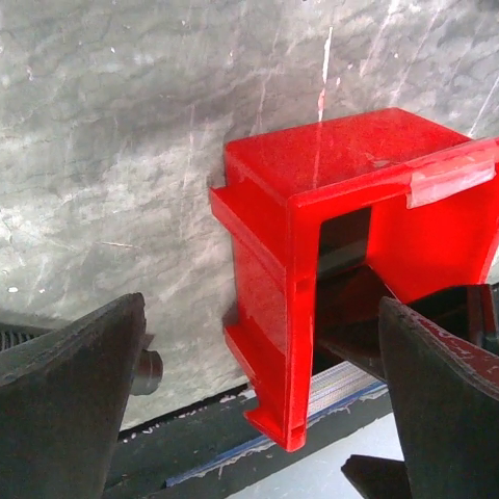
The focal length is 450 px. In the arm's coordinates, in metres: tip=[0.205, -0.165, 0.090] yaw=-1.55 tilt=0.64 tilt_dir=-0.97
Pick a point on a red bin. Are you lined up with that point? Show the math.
Red bin: at (355, 181)
Where the gripper would land if it went straight down: (173, 209)
Error right in the image ≈ 0.040 m
Error up in the image ≈ 0.034 m
Image right, in the arm's axes = (cos(yaw), sin(yaw)) = (cos(-1.55), sin(-1.55)) = (0.021, -1.000)
Image up, in the arm's axes = (-sin(yaw), cos(yaw)) = (1.000, 0.021)
Move = error right · image right + error up · image up = 0.040 · (0.021, -1.000) + 0.034 · (1.000, 0.021) = (0.035, -0.039) m
Goal = tip + move = (0.205, -0.165) + (0.035, -0.039) = (0.240, -0.204) m
Distance to move = √(0.035² + (-0.039)²) = 0.052 m
Lined up (within 0.02 m)? 0.052 ≥ 0.02, so no
